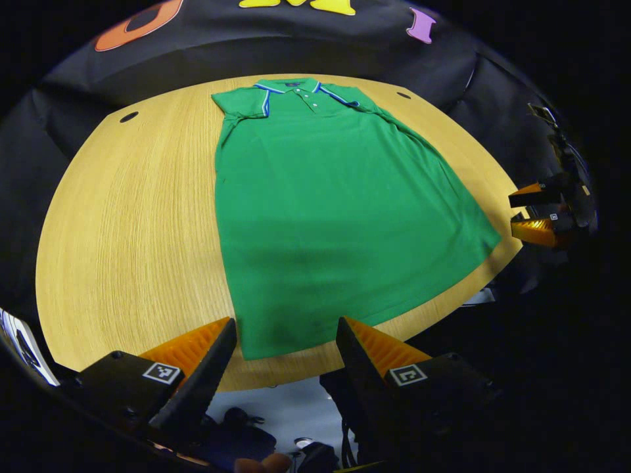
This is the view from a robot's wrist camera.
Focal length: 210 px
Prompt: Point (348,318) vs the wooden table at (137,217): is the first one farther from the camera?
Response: nope

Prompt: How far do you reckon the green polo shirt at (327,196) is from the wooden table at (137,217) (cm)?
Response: roughly 23.8 centimetres

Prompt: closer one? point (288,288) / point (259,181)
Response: point (288,288)

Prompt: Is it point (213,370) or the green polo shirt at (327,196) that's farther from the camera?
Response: the green polo shirt at (327,196)

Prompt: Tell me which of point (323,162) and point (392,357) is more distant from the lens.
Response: point (323,162)

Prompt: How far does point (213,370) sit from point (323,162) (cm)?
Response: roughly 28.0 centimetres

